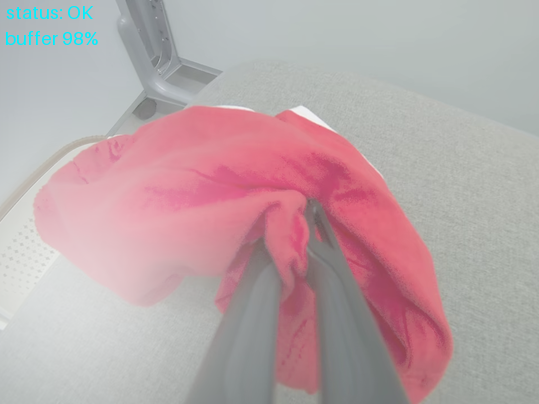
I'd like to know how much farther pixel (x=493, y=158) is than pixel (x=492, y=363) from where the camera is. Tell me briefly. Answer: 85 mm, approximately.
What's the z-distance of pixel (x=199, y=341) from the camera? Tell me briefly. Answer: Maybe 168 mm.
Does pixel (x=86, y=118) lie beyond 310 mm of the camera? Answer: yes
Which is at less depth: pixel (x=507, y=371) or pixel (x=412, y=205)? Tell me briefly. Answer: Pretty sure it's pixel (x=507, y=371).
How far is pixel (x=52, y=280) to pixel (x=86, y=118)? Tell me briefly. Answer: Approximately 455 mm.
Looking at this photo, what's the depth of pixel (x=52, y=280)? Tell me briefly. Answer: Pixel (x=52, y=280) sits about 201 mm away.
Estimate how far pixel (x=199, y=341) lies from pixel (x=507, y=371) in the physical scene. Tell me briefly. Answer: approx 189 mm
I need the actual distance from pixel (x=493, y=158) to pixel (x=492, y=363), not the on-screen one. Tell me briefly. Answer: About 181 mm, straight-line.
